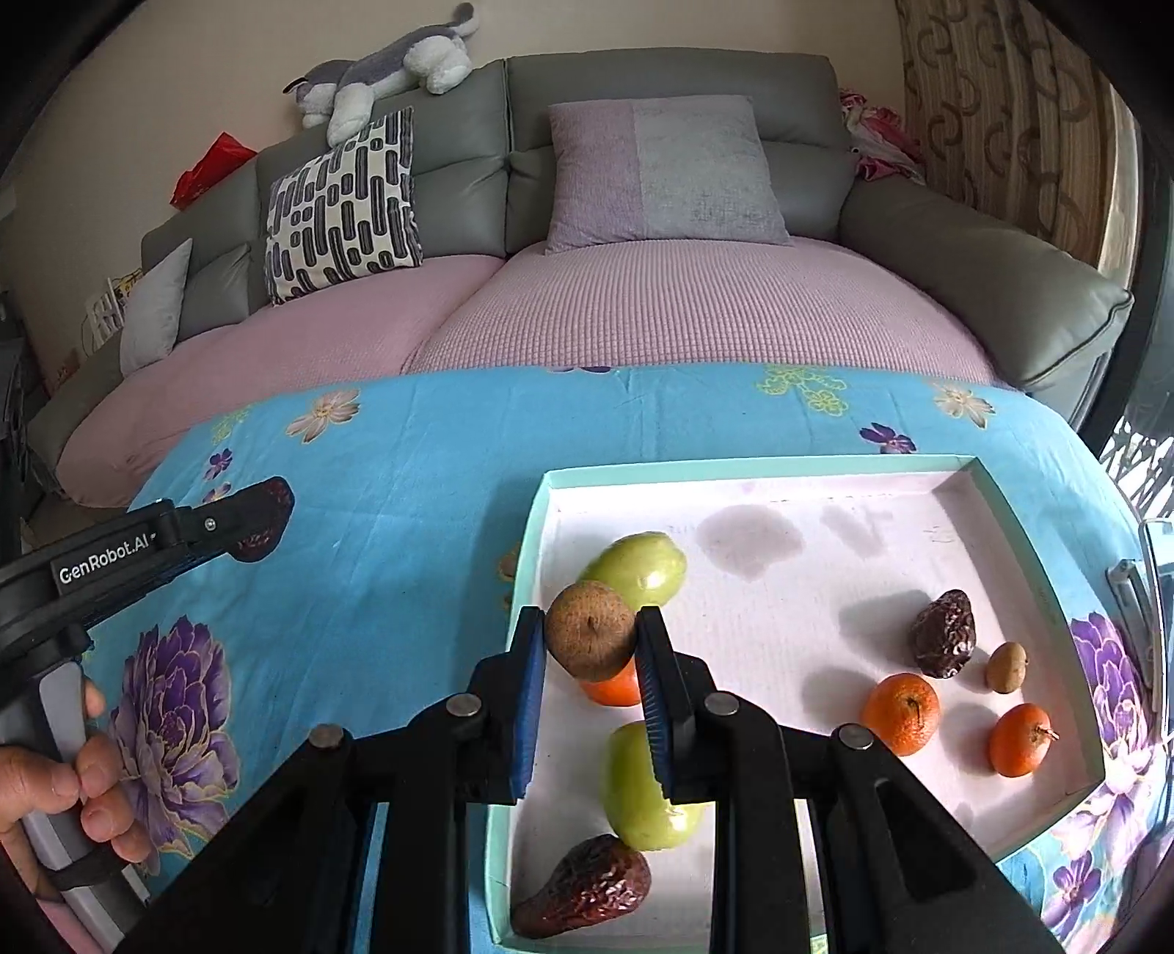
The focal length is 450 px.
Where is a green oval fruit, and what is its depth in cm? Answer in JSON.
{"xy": [646, 569], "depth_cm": 18.9}
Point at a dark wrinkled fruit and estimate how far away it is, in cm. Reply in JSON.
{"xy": [582, 887], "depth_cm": 10.8}
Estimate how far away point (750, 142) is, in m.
0.566
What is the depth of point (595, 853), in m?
0.120
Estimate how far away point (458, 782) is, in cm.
6.1
